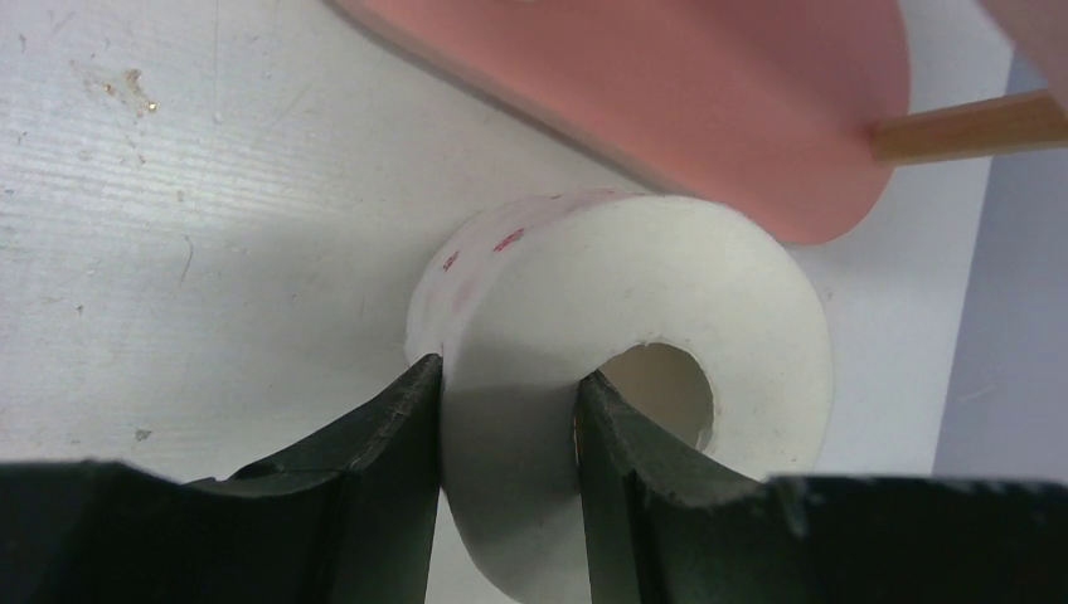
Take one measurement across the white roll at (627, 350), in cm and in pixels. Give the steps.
True size: about 9.4 cm
Opposite edges: (442, 463), (787, 255)
Size in pixels = sqrt((787 - 442)^2 + (463 - 255)^2) = 403 px
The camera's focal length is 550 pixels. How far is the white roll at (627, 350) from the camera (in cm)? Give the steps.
Depth = focal length * true size / size in pixels = 550 * 9.4 / 403 = 12.8 cm
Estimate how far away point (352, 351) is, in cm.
23.9
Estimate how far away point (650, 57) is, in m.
0.254
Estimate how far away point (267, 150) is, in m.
0.215
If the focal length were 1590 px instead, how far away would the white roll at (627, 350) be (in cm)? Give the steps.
Depth = focal length * true size / size in pixels = 1590 * 9.4 / 403 = 37.1 cm
